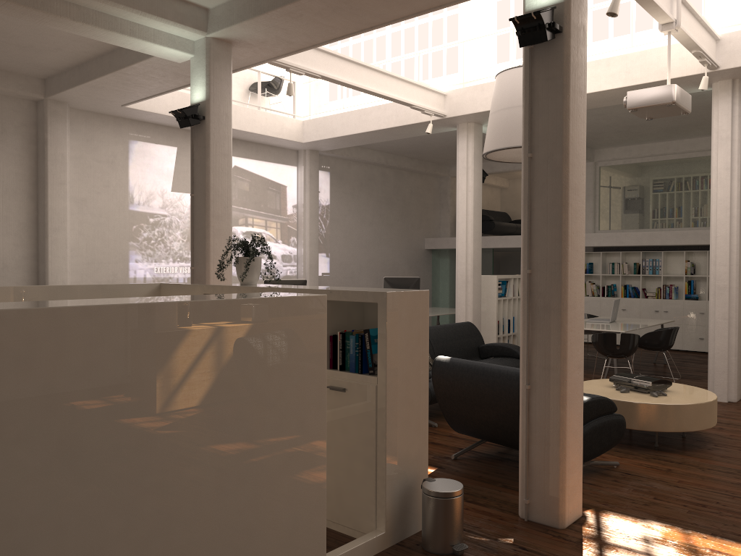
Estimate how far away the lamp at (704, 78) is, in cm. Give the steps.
Edge pixels: (706, 66), (699, 90)
Physical size ≈ 36.3 cm
Apparent size = √((706 − 699)² + (90 − 66)²) = 25 px
Focal length ≈ 640 px
Depth = focal length × physical size / apparent size = 640 × 36.3 / 25 = 929.3 cm
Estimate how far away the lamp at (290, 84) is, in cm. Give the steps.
Edge pixels: (290, 71), (290, 96)
Physical size ≈ 38.0 cm
Apparent size = 96 − 71 = 25 px
Depth = focal length × physical size / apparent size = 640 × 38.0 / 25 = 972.8 cm
